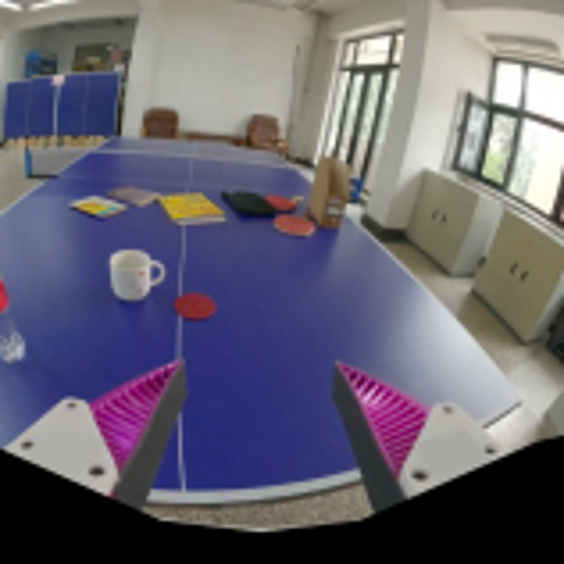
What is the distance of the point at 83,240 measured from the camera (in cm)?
78.1

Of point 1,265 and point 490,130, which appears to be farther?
point 490,130

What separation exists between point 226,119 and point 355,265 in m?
6.163

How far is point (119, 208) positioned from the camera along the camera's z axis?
3.283 ft

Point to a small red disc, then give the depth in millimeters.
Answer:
[198, 305], 660 millimeters

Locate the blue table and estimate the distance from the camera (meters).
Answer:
[290, 333], 0.652 meters

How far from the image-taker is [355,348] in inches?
25.54

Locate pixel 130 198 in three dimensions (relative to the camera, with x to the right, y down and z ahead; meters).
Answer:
(-0.600, -0.323, 1.102)

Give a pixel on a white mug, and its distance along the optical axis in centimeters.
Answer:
(133, 276), 57.7 centimeters

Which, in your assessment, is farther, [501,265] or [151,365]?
[501,265]

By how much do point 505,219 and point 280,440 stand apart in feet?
9.475

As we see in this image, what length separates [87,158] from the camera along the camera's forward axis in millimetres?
1569

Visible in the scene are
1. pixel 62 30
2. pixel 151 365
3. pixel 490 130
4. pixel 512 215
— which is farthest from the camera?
pixel 62 30

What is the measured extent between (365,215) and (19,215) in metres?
3.715

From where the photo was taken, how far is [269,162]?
7.397ft

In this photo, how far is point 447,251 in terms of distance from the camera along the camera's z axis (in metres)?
2.979

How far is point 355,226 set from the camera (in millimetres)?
1340

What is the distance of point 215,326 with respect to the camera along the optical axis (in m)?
0.621

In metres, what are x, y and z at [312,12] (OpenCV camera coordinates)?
(0.810, -5.877, 4.930)

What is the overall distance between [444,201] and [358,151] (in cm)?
250.4
